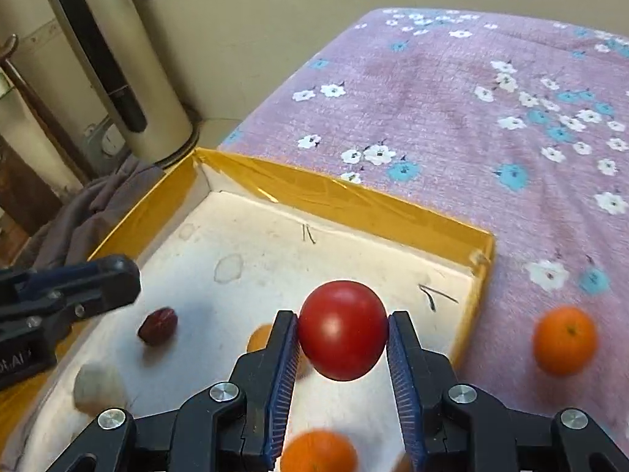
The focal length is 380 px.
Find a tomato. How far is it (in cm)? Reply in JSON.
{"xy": [342, 330], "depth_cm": 10.5}
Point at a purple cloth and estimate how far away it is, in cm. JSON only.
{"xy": [624, 204], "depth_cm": 21.5}
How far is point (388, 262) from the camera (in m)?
0.227
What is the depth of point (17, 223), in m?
0.633
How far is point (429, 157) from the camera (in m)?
0.286
